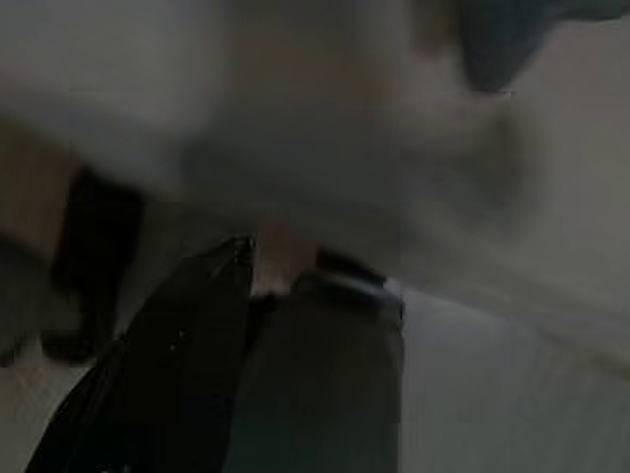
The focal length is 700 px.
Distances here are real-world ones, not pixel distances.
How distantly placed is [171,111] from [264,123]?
0.090 ft

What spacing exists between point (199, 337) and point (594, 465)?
65.9cm

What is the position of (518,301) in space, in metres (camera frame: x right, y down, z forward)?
(0.059, 0.019, 0.199)

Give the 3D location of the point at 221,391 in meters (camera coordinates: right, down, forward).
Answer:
(-0.012, 0.020, 0.098)

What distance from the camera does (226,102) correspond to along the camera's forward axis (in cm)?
20.2

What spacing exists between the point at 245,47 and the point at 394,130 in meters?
0.05

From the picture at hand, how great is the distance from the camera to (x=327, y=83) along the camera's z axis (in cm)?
19.5

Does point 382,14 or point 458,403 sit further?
point 458,403

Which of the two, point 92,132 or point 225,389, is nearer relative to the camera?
point 225,389

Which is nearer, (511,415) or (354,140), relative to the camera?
(354,140)

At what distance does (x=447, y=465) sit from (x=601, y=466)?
0.14 metres

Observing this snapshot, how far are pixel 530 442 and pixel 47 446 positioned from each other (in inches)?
25.52

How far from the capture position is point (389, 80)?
192 millimetres

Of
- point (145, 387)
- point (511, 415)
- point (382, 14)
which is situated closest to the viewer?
point (145, 387)

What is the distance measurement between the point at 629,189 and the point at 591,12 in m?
0.05

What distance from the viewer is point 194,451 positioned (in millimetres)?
86

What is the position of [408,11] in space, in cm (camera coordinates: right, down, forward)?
(2.5, -6.2, 18.6)

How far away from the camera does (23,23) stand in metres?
0.21

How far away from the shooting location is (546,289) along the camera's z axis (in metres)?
0.20

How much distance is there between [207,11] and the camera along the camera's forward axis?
0.20 meters

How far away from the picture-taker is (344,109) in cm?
19.6

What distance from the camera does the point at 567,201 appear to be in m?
0.19

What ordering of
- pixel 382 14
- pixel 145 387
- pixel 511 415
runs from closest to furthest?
pixel 145 387 < pixel 382 14 < pixel 511 415
